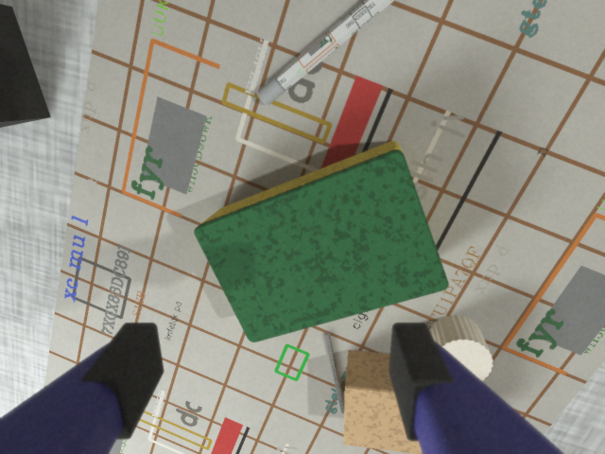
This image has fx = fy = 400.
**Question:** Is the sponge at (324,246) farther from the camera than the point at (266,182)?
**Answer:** no

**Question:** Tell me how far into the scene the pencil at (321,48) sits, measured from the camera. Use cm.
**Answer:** 19.4

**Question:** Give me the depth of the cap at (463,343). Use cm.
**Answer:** 21.5

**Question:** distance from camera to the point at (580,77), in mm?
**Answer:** 187

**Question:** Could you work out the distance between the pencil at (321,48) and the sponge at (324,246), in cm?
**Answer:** 9.6

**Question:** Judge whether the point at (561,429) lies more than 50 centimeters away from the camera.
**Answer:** no

